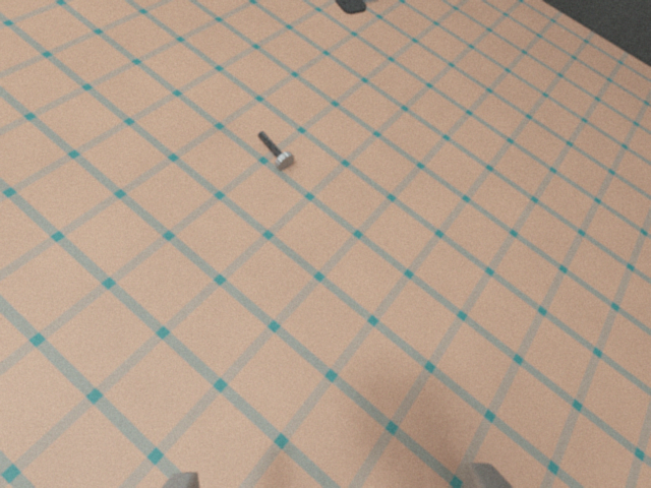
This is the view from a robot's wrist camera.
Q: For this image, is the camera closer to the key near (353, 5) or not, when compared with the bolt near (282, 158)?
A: no
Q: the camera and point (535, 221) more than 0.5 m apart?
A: no
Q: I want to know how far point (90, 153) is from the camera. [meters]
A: 0.276 m
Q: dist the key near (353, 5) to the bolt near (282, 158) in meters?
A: 0.217 m
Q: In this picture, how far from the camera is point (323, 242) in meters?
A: 0.279 m
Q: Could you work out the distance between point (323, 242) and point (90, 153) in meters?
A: 0.165 m
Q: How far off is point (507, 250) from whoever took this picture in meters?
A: 0.306 m
